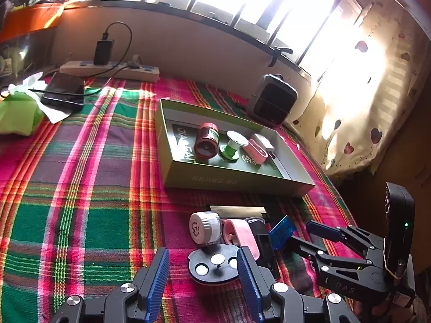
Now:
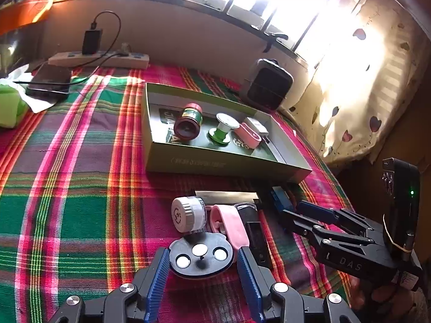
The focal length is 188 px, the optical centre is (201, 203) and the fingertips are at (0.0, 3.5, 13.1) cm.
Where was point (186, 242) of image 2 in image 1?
[203, 252]
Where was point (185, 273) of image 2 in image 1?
[203, 280]
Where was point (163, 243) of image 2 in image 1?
[182, 253]
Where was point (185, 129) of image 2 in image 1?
[205, 148]
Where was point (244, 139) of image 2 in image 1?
[252, 155]
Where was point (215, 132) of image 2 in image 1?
[225, 148]
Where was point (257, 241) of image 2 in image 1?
[266, 252]
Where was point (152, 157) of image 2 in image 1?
[170, 174]
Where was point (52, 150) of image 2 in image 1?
[71, 162]
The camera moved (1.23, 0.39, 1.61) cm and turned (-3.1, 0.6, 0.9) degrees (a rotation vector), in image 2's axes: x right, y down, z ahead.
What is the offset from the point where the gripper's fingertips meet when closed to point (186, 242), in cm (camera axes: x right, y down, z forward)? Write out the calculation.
Match in image 1: (203, 252)
Lens distortion: small
Corrected for the turn = (203, 252) rotated by (3.1, -0.6, -0.9) degrees = (202, 241)
Parallax in x = 202 - 186 = 16 px
Pixels from centre = 202 - 201 = 1 px
Depth = (focal length * move right - pixels from centre * move ahead) / parallax = (188 * 1.23 - 1 * 1.61) / 16 = (231.24 - 1.61) / 16 = 229.63 / 16 = 14.4 cm
Right of the camera = (x - centre x) * depth / focal length = (186 - 201) * 14.4 / 188 = -1.1 cm
Down from the camera = (y - centre y) * depth / focal length = (242 - 203) * 14.4 / 188 = 3.0 cm
Offset = (right, down, depth) - fingertips = (-1.1, 3.0, 14.4) - (0.0, 3.5, 13.1) = (-1.1, -0.5, 1.3) cm
Between the fingers? maybe
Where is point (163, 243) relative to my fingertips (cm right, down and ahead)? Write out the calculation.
Match in image 1: (182, 253)
Lens distortion: small
Corrected for the turn = (182, 253) rotated by (3.1, -0.6, -0.9) degrees = (181, 243)
Parallax in x = 181 - 163 = 18 px
Pixels from centre = 181 - 201 = -20 px
Depth = (focal length * move right - pixels from centre * move ahead) / parallax = (188 * 1.23 - (-20) * 1.61) / 18 = (231.24 - (-32.2)) / 18 = 263.44 / 18 = 14.6 cm
Right of the camera = (x - centre x) * depth / focal length = (163 - 201) * 14.6 / 188 = -3.0 cm
Down from the camera = (y - centre y) * depth / focal length = (243 - 203) * 14.6 / 188 = 3.1 cm
Offset = (right, down, depth) - fingertips = (-3.0, 3.1, 14.6) - (0.0, 3.5, 13.1) = (-3.0, -0.4, 1.5) cm
Between the fingers? no
